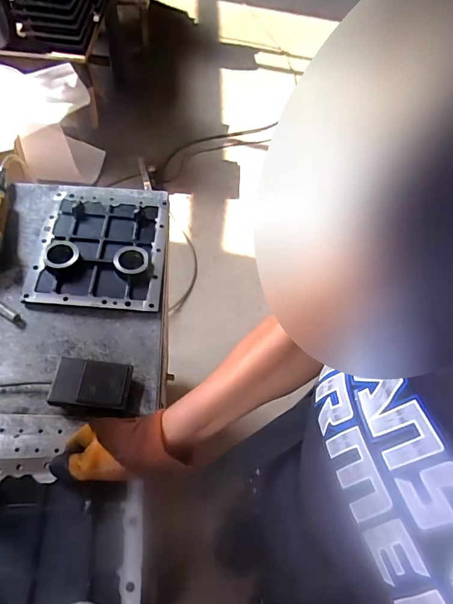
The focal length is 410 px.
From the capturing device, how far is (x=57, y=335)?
0.59 metres

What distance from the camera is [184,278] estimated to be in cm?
167.6

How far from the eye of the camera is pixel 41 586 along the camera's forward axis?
1.158 feet

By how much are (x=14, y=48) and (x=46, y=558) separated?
1653mm

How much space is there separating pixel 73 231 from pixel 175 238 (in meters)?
1.05

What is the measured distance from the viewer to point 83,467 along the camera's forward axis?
380 millimetres

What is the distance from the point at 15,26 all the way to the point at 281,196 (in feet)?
4.18

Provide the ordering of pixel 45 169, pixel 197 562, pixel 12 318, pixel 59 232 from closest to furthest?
pixel 12 318, pixel 59 232, pixel 197 562, pixel 45 169

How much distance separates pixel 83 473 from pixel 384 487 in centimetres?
28.5

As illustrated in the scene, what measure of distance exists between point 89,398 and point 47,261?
0.805 ft

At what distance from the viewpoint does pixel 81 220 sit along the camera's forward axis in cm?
71.8

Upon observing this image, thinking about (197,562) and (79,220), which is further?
(197,562)

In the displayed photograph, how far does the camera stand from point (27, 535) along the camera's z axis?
1.231 ft

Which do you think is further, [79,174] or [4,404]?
[79,174]

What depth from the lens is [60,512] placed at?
0.39 m

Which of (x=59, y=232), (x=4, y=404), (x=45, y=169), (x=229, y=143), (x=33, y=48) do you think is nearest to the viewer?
(x=4, y=404)

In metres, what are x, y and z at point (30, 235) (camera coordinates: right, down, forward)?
(-0.338, -0.112, 0.700)

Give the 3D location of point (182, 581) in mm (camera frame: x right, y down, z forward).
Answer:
(-109, 704, 970)

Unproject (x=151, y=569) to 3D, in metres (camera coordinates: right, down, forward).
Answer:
(-0.184, 0.659, 0.945)

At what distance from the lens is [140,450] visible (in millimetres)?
387

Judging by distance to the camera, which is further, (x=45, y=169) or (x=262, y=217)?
(x=262, y=217)

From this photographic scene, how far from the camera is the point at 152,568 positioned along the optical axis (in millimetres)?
945

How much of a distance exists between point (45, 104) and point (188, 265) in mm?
791
